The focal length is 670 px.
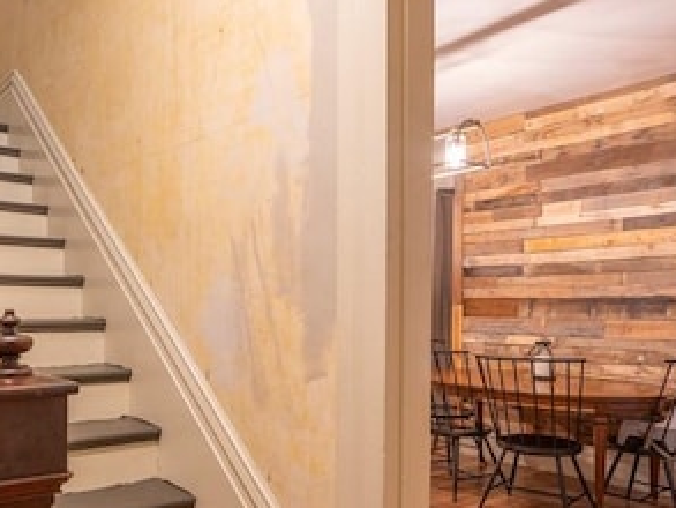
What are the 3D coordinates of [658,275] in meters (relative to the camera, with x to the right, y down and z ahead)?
(1.87, 0.17, 4.65)

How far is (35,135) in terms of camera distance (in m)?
3.19

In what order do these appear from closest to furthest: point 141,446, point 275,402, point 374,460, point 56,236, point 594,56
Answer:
point 374,460, point 275,402, point 141,446, point 56,236, point 594,56

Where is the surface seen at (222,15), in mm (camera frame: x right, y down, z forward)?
(-367, -723, 2087)

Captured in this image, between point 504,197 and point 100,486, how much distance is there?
4.07 metres

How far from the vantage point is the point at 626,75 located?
4.69m

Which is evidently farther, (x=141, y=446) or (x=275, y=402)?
(x=141, y=446)

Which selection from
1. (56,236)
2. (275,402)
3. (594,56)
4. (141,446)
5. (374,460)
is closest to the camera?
(374,460)

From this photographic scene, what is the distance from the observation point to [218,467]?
194 cm

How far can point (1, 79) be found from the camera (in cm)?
375

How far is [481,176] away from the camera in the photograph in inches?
219

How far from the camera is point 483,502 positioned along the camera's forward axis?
3931 mm

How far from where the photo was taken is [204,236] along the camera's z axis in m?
2.09

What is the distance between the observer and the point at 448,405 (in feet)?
15.6

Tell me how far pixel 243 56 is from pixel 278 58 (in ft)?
0.56

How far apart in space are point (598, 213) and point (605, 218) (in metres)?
0.05

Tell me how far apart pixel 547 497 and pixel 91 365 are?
2983mm

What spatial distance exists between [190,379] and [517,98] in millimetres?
3648

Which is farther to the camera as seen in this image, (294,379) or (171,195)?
(171,195)

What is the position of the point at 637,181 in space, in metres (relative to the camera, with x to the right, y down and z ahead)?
(1.78, -0.42, 4.78)

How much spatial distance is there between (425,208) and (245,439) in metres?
0.82

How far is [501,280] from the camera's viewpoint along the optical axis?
5.38 meters

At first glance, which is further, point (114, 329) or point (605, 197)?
point (605, 197)
